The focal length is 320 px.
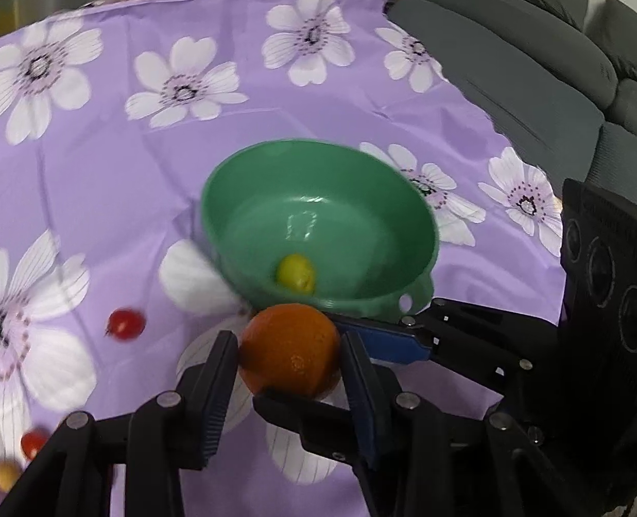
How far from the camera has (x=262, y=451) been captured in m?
0.192

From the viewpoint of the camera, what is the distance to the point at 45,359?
0.183 metres

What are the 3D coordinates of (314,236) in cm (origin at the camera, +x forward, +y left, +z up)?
(33.7, 0.4, 2.3)

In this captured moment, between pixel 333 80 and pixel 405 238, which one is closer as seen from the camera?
pixel 405 238

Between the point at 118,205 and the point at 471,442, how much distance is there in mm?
375

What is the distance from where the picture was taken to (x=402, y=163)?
51.9cm

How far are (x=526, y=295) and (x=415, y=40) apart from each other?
2.201ft

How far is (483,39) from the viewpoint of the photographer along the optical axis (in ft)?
1.974

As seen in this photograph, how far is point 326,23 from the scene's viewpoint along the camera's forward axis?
0.568 m

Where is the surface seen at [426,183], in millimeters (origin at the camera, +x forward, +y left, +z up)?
(489, -179, 122)

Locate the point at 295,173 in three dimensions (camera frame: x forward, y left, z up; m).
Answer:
(0.337, 0.025, 0.094)

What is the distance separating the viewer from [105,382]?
7.70 inches

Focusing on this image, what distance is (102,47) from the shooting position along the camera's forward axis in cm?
36.5

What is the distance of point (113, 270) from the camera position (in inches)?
9.18

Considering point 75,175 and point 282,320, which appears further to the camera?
point 75,175

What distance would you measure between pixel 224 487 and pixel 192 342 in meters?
0.116

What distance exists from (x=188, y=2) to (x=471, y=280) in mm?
653

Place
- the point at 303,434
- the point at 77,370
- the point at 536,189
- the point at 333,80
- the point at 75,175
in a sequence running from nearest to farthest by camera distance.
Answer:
the point at 303,434, the point at 77,370, the point at 75,175, the point at 536,189, the point at 333,80

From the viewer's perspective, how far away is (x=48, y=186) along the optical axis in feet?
0.991

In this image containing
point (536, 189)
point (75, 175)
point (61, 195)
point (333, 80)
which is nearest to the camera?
point (61, 195)

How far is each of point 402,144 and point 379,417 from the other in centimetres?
58.6

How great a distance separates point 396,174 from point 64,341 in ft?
1.156

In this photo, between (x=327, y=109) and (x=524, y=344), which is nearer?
(x=524, y=344)
